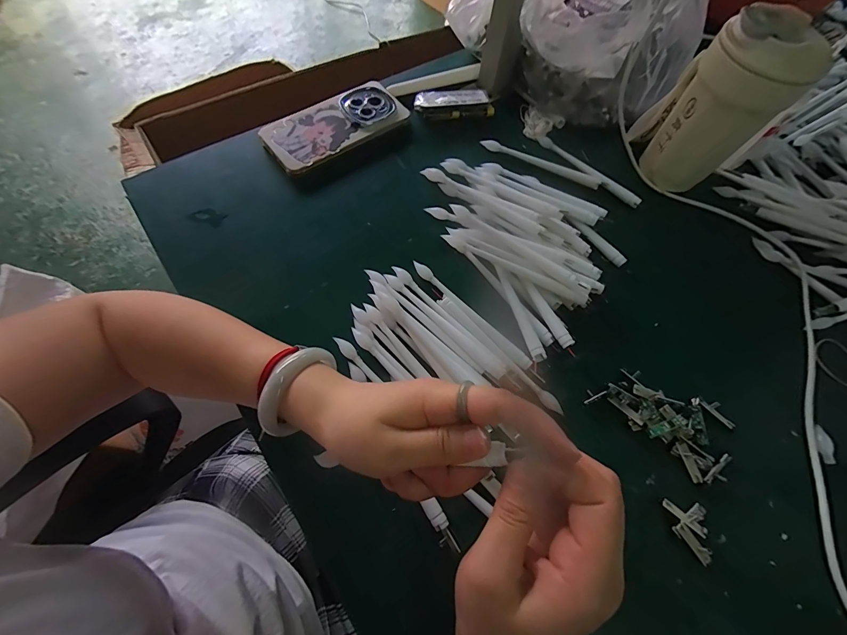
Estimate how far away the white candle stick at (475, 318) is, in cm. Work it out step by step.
Edge pixels: (414, 263), (529, 367)
Actual size across the view ≈ 14.5 cm
Size in the image = √((529 − 414)² + (367 − 263)²) = 155 px
Focal length ≈ 360 px
Depth = focal length × actual size / size in the image = 360 × 14.5 / 155 = 33.7 cm
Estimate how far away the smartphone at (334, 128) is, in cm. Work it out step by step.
Edge pixels: (272, 155), (393, 97)
Actual size across the view ≈ 15.7 cm
Size in the image = √((393 − 272)² + (155 − 97)²) = 134 px
Depth = focal length × actual size / size in the image = 360 × 15.7 / 134 = 42.2 cm
